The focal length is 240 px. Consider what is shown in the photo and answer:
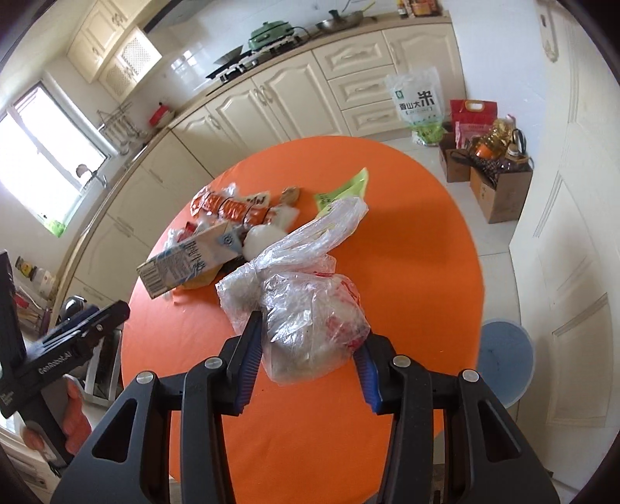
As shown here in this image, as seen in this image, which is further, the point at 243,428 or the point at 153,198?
the point at 153,198

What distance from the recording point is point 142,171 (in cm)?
138.2

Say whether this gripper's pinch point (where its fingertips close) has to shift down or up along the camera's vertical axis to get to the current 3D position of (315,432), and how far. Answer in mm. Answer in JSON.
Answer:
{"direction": "down", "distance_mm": 102}

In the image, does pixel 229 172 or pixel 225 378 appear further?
pixel 229 172

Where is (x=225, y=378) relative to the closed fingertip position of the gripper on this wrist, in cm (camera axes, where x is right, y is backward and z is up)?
(-2.9, 5.7, -0.6)

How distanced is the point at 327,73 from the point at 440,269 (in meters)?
1.456

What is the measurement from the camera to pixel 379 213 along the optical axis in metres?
0.238

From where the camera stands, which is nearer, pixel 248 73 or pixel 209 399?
pixel 209 399

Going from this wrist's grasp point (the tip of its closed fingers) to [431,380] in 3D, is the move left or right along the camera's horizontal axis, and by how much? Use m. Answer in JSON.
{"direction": "right", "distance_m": 0.045}

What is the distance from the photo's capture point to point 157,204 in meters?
1.524

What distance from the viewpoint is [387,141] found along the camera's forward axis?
4.762 feet

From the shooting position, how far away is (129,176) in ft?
4.215

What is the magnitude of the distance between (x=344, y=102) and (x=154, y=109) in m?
2.089

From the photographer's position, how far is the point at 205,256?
0.805ft

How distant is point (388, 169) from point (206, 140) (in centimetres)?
190.1

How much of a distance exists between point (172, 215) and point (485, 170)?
79.52 inches

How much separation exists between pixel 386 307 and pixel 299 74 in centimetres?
151.7

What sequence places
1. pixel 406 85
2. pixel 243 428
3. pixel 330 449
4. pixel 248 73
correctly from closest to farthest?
pixel 330 449, pixel 243 428, pixel 406 85, pixel 248 73

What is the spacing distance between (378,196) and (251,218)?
14.8 centimetres

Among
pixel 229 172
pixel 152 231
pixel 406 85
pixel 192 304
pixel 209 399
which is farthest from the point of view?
pixel 152 231

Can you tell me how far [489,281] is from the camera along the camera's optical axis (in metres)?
0.764

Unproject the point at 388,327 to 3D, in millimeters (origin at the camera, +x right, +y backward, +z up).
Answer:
(67, -175, -55)

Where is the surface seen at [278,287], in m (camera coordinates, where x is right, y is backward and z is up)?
(-0.012, -0.111, -0.014)

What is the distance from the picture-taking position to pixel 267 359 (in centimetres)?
10.5

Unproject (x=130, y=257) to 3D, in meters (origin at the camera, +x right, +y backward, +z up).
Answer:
(-1.176, -1.299, -0.001)

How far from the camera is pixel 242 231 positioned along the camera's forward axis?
27.1cm

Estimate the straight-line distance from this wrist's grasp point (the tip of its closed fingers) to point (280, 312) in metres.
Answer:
0.030
